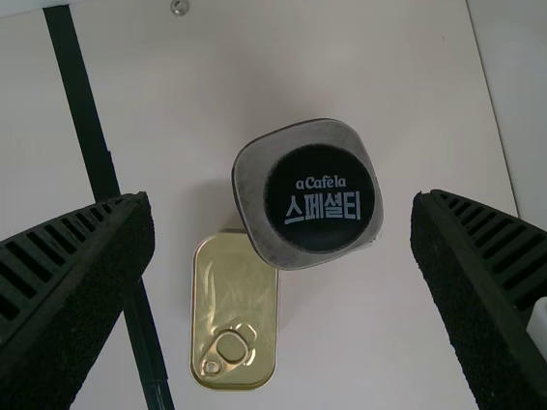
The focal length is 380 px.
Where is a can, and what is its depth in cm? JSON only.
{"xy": [233, 357], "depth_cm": 24.4}
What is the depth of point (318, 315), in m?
0.295
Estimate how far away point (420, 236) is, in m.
0.108
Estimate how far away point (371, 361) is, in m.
0.298
